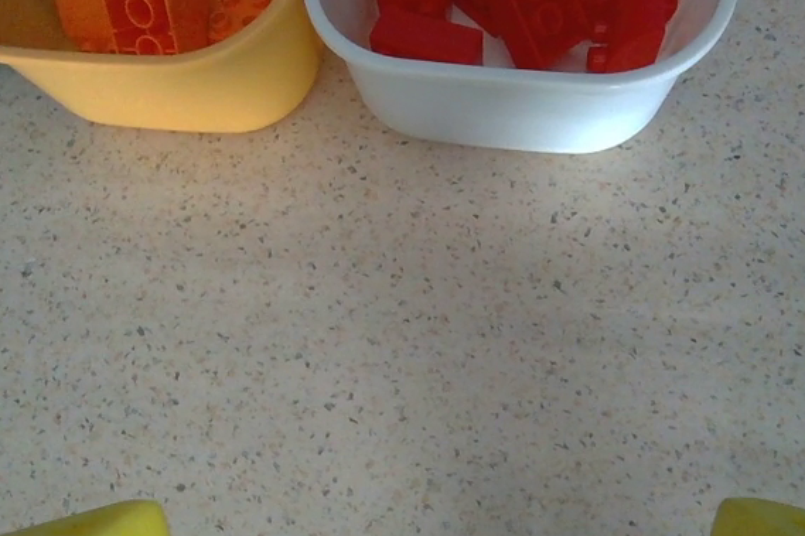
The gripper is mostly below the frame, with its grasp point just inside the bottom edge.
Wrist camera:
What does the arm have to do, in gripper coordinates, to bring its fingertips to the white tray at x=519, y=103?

right: 3.2 cm; up: 5.4 cm; forward: 15.8 cm

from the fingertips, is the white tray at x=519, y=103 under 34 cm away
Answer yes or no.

yes

